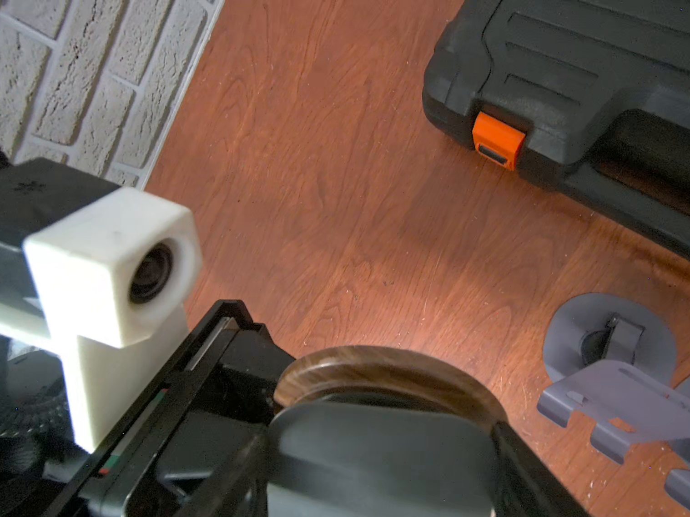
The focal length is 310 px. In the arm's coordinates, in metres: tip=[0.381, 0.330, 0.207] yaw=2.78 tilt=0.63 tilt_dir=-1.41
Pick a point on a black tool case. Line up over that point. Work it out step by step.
Black tool case: pixel (667, 103)
Where the gripper would land: (383, 442)
Offset right in the picture: about 0.125 m
Offset up in the picture: about 0.142 m
Picture right, in the arm's axes = (cos(yaw), sin(yaw)) = (cos(2.78), sin(2.78)) = (-0.935, 0.354)
Picture up, in the arm's axes = (-sin(yaw), cos(yaw)) = (-0.354, -0.935)
Move = offset right * picture right + offset up * picture up = 0.125 * (-0.935, 0.354) + 0.142 * (-0.354, -0.935) = (-0.167, -0.089) m
Target = tip + move = (0.381, 0.330) + (-0.167, -0.089) = (0.214, 0.241) m
Length of the move = sqrt((-0.167)^2 + (-0.089)^2) = 0.189 m
Lined up already (within 0.02 m)? 0.189 >= 0.02, so no
